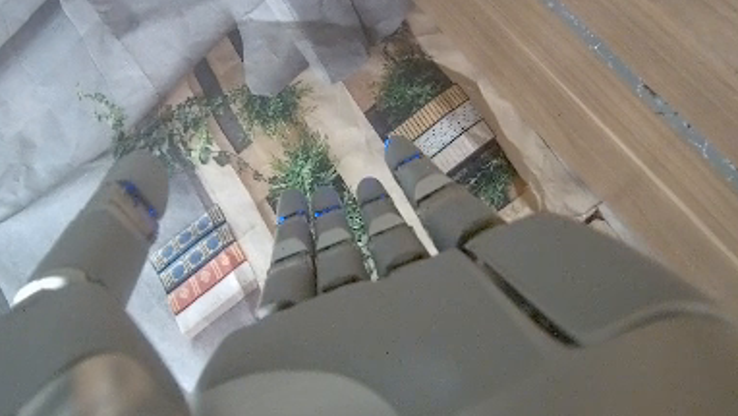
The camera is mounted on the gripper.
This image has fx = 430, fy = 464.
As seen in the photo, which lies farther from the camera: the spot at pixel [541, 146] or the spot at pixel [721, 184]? The spot at pixel [541, 146] is further away.
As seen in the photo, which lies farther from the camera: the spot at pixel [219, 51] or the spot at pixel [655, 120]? The spot at pixel [219, 51] is further away.
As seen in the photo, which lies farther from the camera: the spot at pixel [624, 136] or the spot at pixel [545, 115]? The spot at pixel [545, 115] is further away.
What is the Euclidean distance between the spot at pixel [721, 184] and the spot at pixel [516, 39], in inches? roughly 7.8 inches
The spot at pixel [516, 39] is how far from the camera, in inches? About 17.0 inches from the camera.
